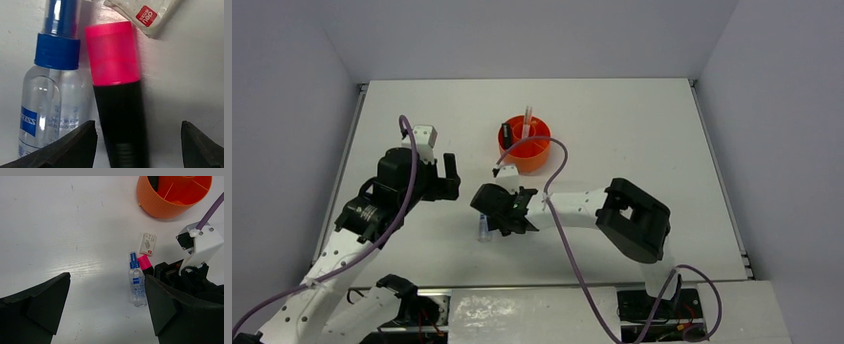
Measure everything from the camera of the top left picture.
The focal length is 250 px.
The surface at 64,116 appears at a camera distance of 14.1 cm.
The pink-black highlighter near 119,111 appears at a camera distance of 13.7 cm.
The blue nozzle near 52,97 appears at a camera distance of 13.6 cm.
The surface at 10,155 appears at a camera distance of 18.0 cm.
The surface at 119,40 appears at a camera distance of 13.3 cm.
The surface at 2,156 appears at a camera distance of 18.1 cm.
